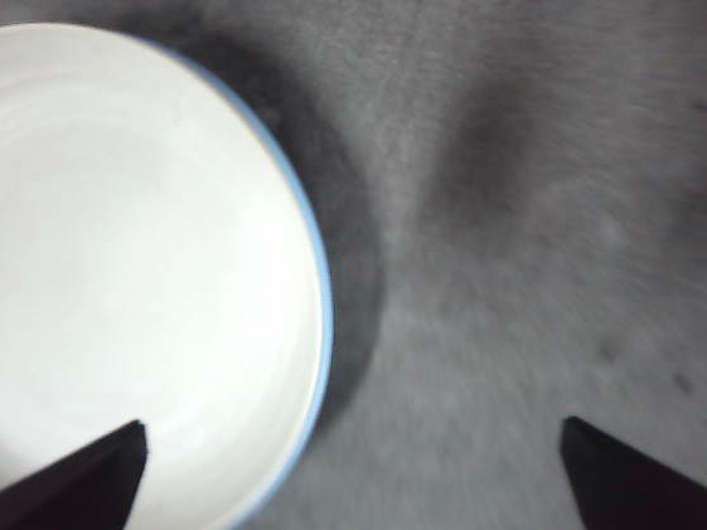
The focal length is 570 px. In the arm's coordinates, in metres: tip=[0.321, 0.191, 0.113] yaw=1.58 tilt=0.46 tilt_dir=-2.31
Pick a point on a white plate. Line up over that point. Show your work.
White plate: at (103, 276)
Going straight down, the gripper lands at: (436, 370)
Error right in the image ≈ -0.130 m
Error up in the image ≈ 0.031 m
Image right, in the arm's axes = (cos(yaw), sin(yaw)) = (cos(1.58), sin(1.58)) = (-0.009, 1.000)
Image up, in the arm's axes = (-sin(yaw), cos(yaw)) = (-1.000, -0.009)
Move = error right × image right + error up × image up = -0.130 × (-0.009, 1.000) + 0.031 × (-1.000, -0.009) = (-0.030, -0.130) m
Goal = tip + move = (0.321, 0.191) + (-0.030, -0.130) = (0.291, 0.061) m
Length of the move = √((-0.030)² + (-0.130)²) = 0.133 m
Lined up to begin with (within 0.02 m)? 0.133 ≥ 0.02, so no
